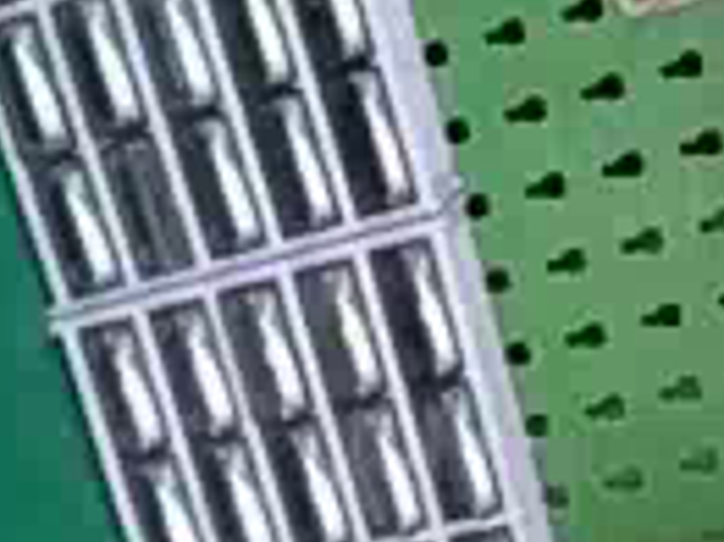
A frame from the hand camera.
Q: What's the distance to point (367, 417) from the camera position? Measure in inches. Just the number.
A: 25.1
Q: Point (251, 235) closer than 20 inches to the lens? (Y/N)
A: N
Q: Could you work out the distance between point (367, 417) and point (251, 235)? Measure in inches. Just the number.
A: 4.5
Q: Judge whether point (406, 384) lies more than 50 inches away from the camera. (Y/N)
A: N
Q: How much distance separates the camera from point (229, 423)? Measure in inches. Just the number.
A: 25.6
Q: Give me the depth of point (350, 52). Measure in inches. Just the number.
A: 24.2
